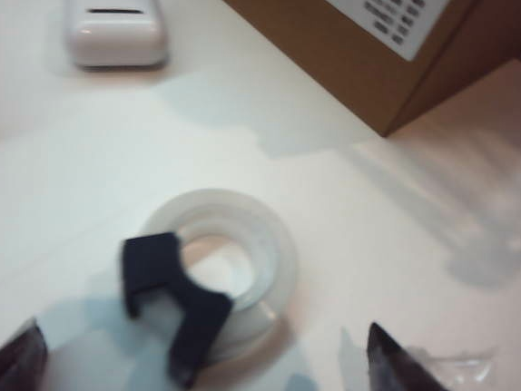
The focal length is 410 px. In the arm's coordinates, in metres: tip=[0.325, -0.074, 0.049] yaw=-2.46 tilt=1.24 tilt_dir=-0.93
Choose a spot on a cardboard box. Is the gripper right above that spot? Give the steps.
Cardboard box: pixel (479, 32)
Going straight down, the gripper lands at: (202, 354)
Error right in the picture: about 0.095 m
Error up in the picture: about 0.114 m
Picture right, in the arm's axes = (cos(yaw), sin(yaw)) = (cos(-2.46), sin(-2.46)) = (-0.777, -0.630)
Picture up, in the arm's axes = (-sin(yaw), cos(yaw)) = (0.630, -0.777)
Move = error right * picture right + error up * picture up = 0.095 * (-0.777, -0.630) + 0.114 * (0.630, -0.777) = (-0.002, -0.148) m
Target = tip + move = (0.325, -0.074) + (-0.002, -0.148) = (0.323, -0.222) m
Distance to move = sqrt((-0.002)^2 + (-0.148)^2) = 0.148 m
Lined up (within 0.02 m)? 0.148 >= 0.02, so no
